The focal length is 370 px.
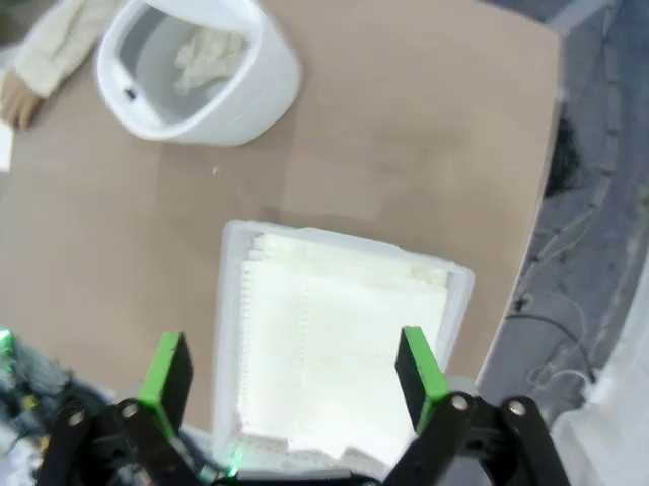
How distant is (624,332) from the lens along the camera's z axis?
1123mm

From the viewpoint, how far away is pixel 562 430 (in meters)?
1.203

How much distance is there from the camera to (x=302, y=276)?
0.347 meters

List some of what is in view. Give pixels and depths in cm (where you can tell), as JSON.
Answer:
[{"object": "white basket", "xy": [231, 305], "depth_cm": 34.1}, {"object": "small white bin", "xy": [218, 96]}]

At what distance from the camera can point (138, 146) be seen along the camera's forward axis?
14.88 inches

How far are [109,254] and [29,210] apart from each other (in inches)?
6.99

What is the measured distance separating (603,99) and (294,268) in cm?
142.1

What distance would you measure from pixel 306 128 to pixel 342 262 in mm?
138

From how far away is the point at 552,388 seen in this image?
1.275 metres

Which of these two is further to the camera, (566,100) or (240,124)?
(566,100)

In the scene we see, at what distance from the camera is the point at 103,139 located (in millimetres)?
381

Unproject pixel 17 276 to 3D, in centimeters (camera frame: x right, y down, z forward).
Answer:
(-50.6, 4.0, 45.6)

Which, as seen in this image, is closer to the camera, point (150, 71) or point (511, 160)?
point (150, 71)

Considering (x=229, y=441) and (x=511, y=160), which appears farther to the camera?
(x=229, y=441)

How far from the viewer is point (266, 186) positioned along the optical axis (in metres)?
0.370

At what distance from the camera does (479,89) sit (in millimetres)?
322

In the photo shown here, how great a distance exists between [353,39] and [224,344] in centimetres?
32.9

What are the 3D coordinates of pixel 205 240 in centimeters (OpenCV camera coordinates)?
(-13.2, -1.3, 39.2)
